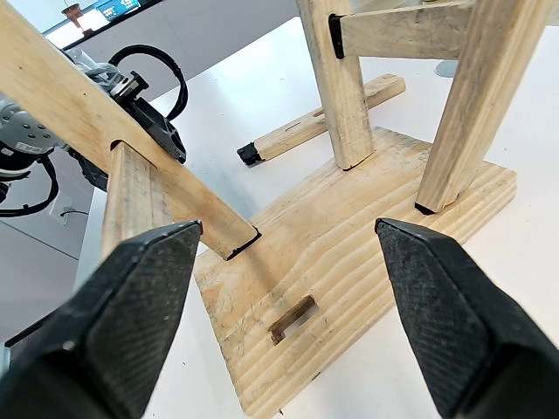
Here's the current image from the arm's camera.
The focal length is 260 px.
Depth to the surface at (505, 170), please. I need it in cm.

Estimated at 18.9 centimeters.

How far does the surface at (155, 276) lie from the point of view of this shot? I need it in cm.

Close to 6.8 centimeters.

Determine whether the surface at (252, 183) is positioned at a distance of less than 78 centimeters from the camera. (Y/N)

Y

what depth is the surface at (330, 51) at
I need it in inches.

It's roughly 7.6 inches from the lens.

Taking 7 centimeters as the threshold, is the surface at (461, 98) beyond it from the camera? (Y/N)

Y

